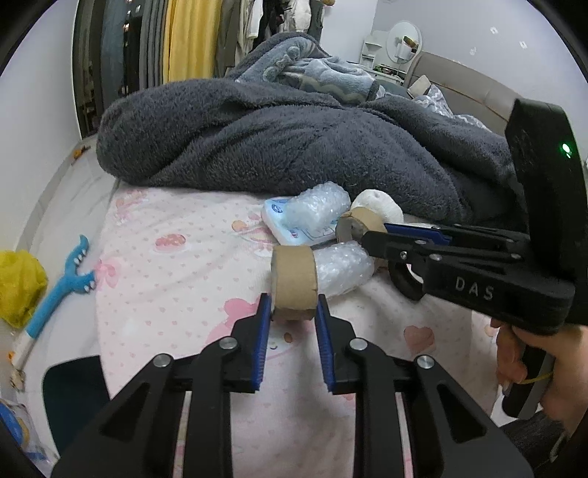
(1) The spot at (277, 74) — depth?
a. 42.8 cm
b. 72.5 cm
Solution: a.
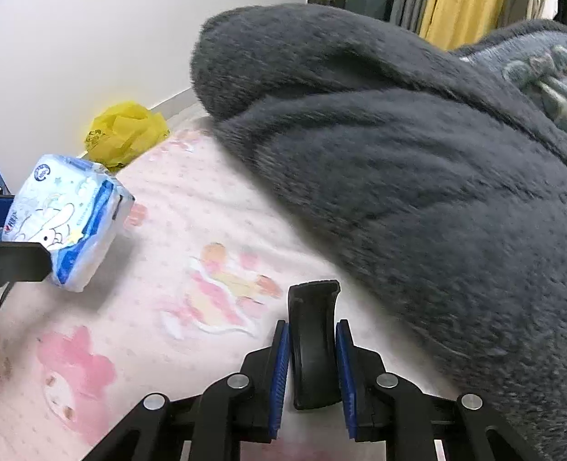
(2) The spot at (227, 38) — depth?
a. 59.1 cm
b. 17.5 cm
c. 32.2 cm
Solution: b.
